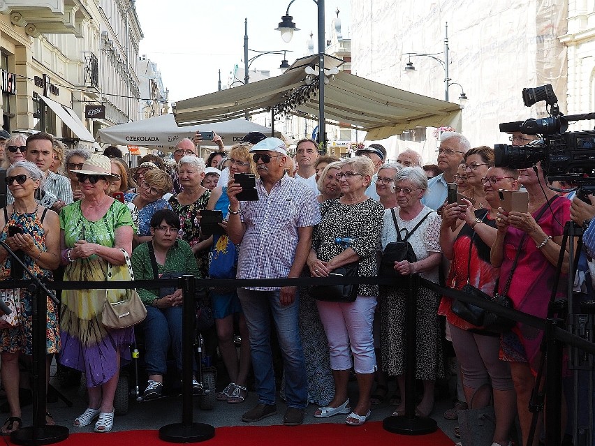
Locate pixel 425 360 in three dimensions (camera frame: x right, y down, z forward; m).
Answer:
(0.98, 1.05, 5.82)

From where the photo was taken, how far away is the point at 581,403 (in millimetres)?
4316

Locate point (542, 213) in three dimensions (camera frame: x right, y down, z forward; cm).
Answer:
(144, -5, 448)

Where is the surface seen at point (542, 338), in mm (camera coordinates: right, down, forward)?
(1288, 608, 4004)

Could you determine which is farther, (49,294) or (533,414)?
(49,294)

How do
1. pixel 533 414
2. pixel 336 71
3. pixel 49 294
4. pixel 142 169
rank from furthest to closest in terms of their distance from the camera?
1. pixel 336 71
2. pixel 142 169
3. pixel 49 294
4. pixel 533 414

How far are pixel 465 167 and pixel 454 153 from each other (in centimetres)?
133

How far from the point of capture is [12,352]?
5562mm

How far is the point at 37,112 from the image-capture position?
20.6 meters

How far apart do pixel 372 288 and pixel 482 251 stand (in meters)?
1.01

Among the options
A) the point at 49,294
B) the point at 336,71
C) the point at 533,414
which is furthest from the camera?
the point at 336,71

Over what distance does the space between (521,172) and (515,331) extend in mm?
952

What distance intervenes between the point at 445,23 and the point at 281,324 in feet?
81.0

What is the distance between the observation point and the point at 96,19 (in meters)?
35.9

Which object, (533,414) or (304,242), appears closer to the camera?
(533,414)

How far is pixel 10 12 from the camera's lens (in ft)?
55.0

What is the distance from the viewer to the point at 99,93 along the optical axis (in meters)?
33.9

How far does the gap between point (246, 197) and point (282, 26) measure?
13.9 m

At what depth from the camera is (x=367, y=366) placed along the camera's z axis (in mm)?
5754

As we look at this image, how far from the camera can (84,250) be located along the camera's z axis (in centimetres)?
537

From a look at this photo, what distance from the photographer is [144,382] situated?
622 centimetres

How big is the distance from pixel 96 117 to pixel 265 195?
23323mm

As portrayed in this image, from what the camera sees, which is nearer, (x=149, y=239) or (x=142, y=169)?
(x=149, y=239)
